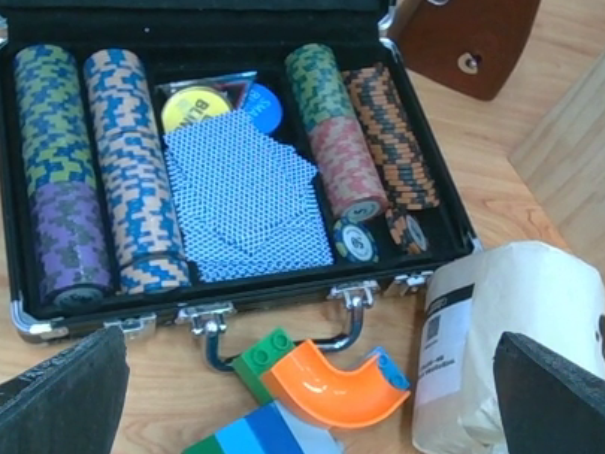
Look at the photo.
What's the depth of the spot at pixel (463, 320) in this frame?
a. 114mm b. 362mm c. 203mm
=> b
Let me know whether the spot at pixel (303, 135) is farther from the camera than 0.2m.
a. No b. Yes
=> b
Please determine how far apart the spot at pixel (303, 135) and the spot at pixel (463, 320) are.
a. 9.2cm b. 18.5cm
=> b
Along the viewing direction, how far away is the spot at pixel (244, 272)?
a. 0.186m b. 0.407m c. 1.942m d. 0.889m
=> b
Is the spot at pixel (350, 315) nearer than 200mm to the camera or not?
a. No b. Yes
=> a
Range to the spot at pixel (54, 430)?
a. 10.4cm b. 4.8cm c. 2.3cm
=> a
